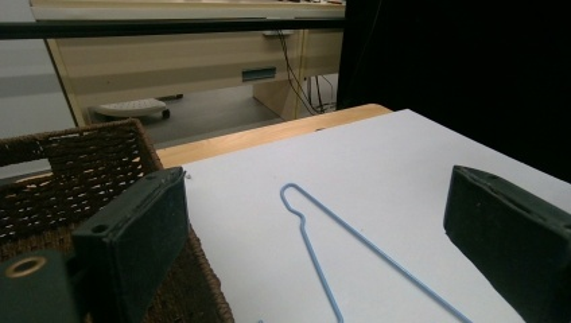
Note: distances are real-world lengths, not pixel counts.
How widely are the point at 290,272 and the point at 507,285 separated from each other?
268 mm

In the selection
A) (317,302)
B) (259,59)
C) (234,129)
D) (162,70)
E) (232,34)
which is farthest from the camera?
(234,129)

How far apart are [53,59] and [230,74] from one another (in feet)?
2.492

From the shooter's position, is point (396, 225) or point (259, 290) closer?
point (259, 290)

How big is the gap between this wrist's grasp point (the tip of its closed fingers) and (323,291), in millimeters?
229

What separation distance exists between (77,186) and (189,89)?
4.064 ft

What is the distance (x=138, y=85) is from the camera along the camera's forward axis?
1.334 m

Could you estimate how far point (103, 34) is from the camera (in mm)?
989

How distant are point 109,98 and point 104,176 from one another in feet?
3.747

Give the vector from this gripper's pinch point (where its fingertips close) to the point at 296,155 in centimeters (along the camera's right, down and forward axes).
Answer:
(1.2, -1.6, 40.5)

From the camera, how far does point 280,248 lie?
13.45 inches

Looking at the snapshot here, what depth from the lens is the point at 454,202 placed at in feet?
0.275

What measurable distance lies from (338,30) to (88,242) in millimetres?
1844

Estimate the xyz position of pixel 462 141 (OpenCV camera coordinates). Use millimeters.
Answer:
(377, -40, 612)

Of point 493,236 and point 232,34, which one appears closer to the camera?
point 493,236

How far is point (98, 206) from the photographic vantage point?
35.5 cm

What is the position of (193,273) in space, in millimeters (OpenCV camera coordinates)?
(-61, 76, 196)

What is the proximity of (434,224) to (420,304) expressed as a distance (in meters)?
0.135

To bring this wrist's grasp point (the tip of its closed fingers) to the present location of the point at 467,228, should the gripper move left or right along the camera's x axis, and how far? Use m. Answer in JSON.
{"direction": "right", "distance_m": 0.039}

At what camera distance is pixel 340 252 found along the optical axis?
343 millimetres

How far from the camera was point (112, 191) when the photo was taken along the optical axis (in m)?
0.357

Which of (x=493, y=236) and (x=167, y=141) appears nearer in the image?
(x=493, y=236)

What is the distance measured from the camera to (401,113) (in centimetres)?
72.2

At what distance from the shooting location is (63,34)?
875mm

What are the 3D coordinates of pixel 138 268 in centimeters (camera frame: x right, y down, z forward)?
(-3.3, 2.5, 6.6)

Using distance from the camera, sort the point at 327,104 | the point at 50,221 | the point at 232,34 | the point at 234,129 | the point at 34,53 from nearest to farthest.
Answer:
1. the point at 50,221
2. the point at 34,53
3. the point at 232,34
4. the point at 234,129
5. the point at 327,104

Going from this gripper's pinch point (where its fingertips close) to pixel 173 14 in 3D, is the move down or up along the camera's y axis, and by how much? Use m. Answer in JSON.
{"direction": "up", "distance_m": 0.628}
